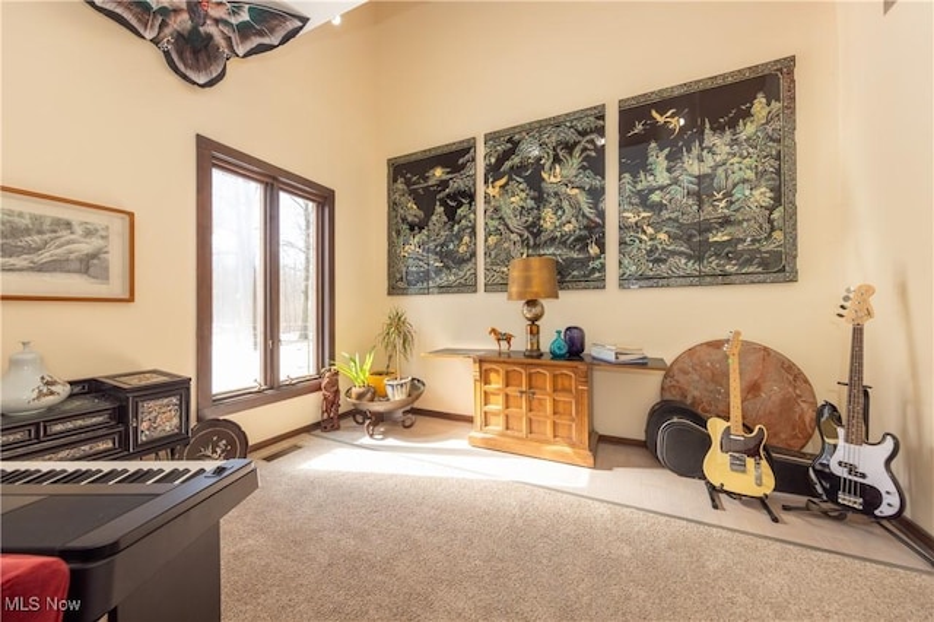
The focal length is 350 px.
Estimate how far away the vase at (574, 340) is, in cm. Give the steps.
Opposite edges: (574, 325), (574, 358)
Physical size: about 27.9 cm
Size in pixels = 358 - 325 = 33 px
Distance = focal length * physical size / size in pixels = 350 * 27.9 / 33 = 295.9 cm
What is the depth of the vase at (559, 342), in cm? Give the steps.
Opposite edges: (557, 329), (558, 359)
Physical size: about 25.5 cm
Size in pixels = sqrt((558 - 557)^2 + (359 - 329)^2) = 30 px
Distance = focal length * physical size / size in pixels = 350 * 25.5 / 30 = 297.5 cm
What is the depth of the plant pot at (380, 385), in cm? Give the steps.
Opposite edges: (381, 370), (381, 397)
Physical size: about 28.7 cm
Size in pixels = 397 - 370 = 27 px
Distance = focal length * physical size / size in pixels = 350 * 28.7 / 27 = 372.0 cm
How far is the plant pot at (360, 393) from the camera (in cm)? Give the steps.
Opposite edges: (347, 393), (376, 393)
Physical size: about 28.3 cm
Size in pixels = 376 - 347 = 29 px
Distance = focal length * physical size / size in pixels = 350 * 28.3 / 29 = 341.6 cm
